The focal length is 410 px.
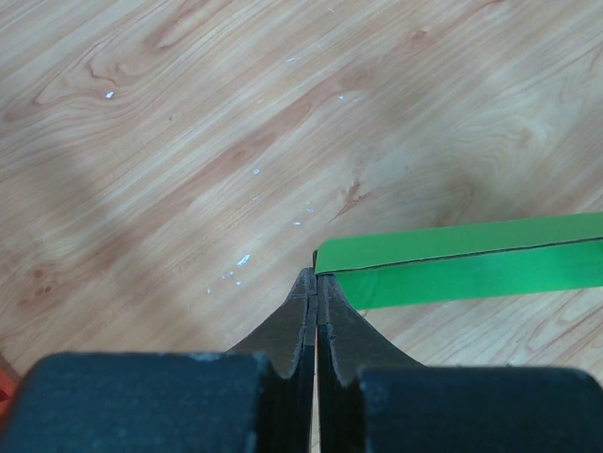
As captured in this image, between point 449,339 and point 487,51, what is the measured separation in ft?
0.579

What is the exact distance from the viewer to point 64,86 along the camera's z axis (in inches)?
10.52

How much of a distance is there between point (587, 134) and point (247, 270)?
0.718 feet

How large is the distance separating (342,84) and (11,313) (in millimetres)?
243

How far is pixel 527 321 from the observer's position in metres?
0.223

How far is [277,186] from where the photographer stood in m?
0.246

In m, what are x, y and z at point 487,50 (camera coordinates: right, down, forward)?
(0.116, -0.109, 0.247)

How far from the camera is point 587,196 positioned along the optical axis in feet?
0.755

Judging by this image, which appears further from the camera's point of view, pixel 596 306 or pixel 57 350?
pixel 57 350

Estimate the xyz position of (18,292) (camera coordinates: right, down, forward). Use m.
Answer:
(-0.170, 0.039, 0.251)

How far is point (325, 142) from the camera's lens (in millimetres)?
248

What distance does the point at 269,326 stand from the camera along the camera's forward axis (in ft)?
0.308

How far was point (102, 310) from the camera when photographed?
24.5cm

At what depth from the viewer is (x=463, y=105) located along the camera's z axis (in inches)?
9.59

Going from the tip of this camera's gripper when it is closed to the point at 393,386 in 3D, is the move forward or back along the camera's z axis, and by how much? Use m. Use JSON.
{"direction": "back", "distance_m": 0.118}

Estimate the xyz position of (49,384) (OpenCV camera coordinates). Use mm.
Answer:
(-20, 12, 32)

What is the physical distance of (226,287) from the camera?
0.790 ft

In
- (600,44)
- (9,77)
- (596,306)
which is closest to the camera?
(596,306)

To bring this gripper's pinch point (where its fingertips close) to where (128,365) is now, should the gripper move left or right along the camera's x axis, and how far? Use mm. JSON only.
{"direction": "left", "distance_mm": 20}

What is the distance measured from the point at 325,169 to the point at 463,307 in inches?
4.45

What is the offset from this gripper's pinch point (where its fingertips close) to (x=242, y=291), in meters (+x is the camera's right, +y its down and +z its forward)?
(-0.040, 0.019, 0.090)

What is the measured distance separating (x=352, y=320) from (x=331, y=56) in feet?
0.672

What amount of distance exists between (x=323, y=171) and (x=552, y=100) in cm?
14.6

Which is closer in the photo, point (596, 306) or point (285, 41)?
point (596, 306)

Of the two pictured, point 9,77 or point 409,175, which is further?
point 9,77

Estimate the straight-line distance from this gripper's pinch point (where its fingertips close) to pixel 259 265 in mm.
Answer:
97

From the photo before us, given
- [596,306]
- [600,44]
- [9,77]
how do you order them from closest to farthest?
[596,306]
[600,44]
[9,77]
